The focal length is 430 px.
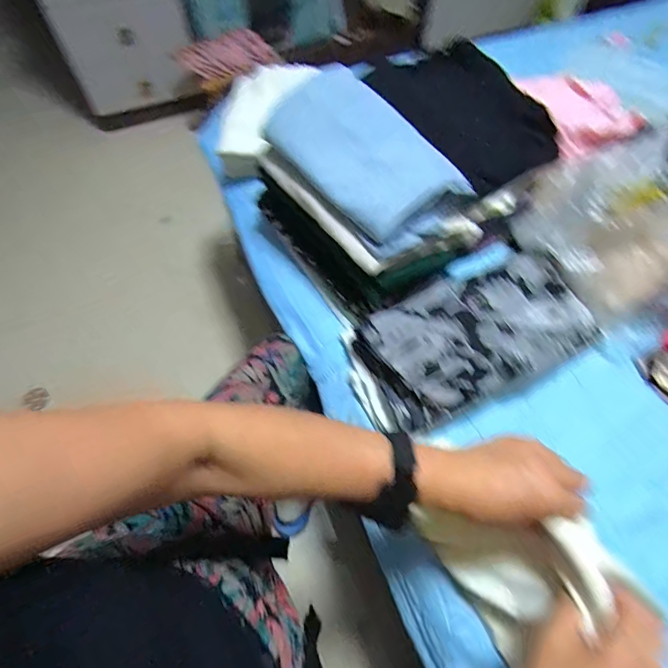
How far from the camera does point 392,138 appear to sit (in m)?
0.566

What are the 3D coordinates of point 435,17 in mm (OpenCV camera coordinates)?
(477, -1493, 2011)

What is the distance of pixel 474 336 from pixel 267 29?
1.670 metres

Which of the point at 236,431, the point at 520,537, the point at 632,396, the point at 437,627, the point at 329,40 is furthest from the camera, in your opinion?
the point at 329,40

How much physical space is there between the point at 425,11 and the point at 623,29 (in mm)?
1227

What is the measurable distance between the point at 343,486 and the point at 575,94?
826 millimetres

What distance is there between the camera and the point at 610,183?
550 millimetres

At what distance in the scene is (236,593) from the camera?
0.403 m

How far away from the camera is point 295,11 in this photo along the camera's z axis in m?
1.663

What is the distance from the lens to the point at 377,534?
0.538m

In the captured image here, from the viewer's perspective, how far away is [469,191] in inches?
22.14

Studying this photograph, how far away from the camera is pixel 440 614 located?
508mm

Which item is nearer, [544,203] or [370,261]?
[370,261]

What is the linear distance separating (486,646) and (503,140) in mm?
751

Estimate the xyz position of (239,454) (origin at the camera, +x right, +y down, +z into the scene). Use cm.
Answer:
(-7.0, 9.0, 31.7)

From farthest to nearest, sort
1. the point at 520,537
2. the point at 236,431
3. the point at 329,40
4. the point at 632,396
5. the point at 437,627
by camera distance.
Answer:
the point at 329,40 → the point at 632,396 → the point at 437,627 → the point at 520,537 → the point at 236,431

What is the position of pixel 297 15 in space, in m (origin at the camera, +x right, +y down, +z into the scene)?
(-0.143, -1.259, 1.686)

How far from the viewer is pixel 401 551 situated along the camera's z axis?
0.531 metres

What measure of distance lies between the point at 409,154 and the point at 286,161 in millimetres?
169

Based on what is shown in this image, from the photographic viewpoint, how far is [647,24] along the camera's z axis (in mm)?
1124

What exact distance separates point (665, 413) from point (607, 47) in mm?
973

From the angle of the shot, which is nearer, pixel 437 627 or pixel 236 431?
pixel 236 431

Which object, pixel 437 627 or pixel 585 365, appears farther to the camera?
pixel 585 365
